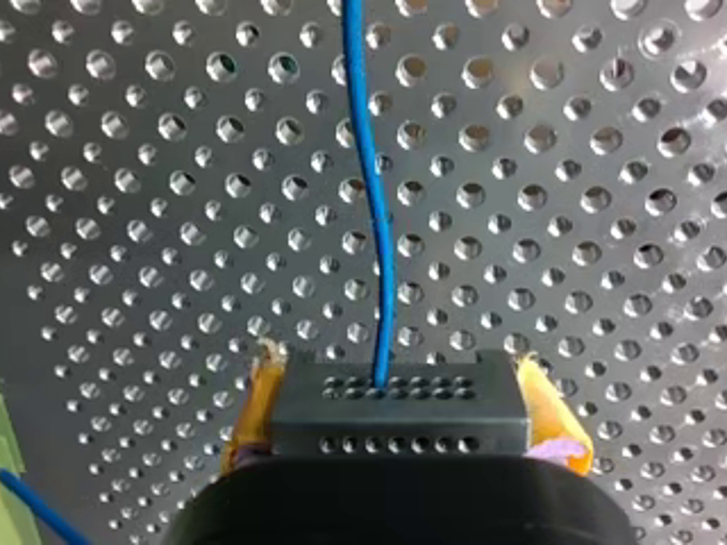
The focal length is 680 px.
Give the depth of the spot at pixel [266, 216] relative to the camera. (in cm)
The spot at pixel [266, 216] has a depth from the camera of 24.6 centimetres.
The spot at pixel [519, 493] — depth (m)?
From where the picture was taken, the spot at pixel [519, 493] is about 0.084 metres away.
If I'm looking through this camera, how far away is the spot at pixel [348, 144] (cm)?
Looking through the camera, the spot at pixel [348, 144] is about 22.6 centimetres away.
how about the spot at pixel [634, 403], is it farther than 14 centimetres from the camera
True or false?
True
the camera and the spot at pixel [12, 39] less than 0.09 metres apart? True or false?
False
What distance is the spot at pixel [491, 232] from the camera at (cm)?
The distance between the lens and the spot at pixel [491, 232] is 23.4 centimetres.
